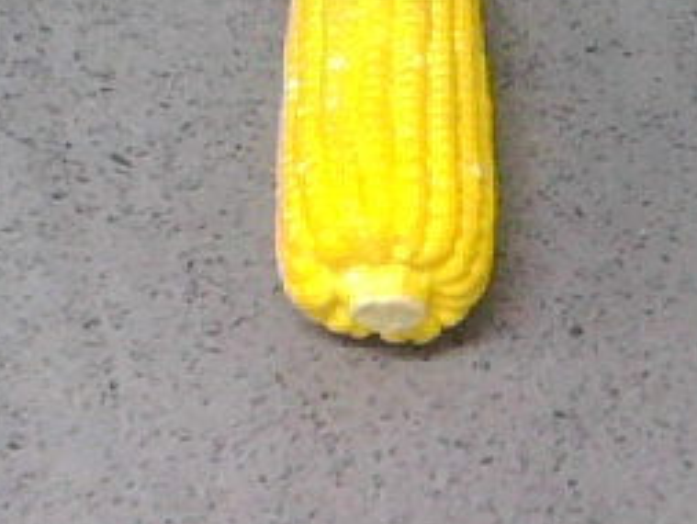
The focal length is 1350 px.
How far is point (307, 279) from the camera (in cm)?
30.7
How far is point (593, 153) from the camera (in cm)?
36.1
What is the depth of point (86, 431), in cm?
31.6
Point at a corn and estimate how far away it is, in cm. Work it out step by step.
Position in the image: (387, 108)
Opposite edges: (285, 86), (489, 86)
Size in pixels = 489 - 285 = 204 px
Actual size ≈ 4.9 cm
Depth = focal length * actual size / size in pixels = 1350 * 4.9 / 204 = 32.4 cm
